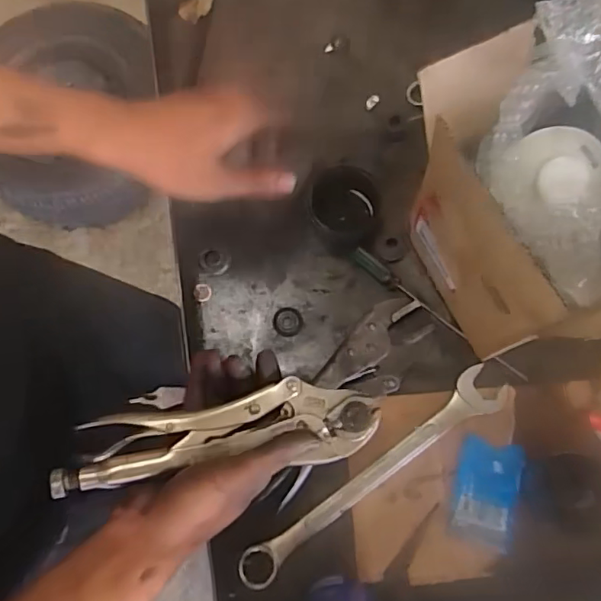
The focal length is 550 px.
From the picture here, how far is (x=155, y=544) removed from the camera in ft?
1.115

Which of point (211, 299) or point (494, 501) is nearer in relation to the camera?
point (494, 501)

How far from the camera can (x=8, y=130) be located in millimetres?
344

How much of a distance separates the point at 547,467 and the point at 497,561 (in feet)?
0.291

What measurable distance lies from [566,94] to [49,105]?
309 mm

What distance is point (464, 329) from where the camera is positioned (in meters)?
0.479

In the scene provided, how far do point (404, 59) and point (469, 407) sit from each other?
0.353 m

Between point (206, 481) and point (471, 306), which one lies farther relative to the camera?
point (471, 306)

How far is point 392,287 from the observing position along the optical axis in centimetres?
51.1

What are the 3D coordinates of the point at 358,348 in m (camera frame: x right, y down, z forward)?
(0.051, 0.042, 0.489)

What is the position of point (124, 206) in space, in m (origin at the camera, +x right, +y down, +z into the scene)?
(-0.458, -0.246, 1.455)

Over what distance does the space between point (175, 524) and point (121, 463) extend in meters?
0.059

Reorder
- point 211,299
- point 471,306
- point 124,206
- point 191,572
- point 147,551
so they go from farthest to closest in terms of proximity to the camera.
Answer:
point 124,206, point 191,572, point 211,299, point 471,306, point 147,551

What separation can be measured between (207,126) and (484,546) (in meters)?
0.396

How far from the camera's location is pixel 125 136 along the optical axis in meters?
0.366

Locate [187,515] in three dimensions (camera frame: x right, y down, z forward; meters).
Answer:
(-0.069, 0.131, 0.343)

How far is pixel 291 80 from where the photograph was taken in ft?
1.879

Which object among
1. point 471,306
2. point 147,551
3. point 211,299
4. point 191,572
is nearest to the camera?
point 147,551

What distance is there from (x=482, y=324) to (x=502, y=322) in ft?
0.136

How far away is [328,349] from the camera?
1.660 ft

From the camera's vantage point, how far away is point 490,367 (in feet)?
1.619

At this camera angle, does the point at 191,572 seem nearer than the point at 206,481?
No

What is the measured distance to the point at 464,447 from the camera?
0.478m
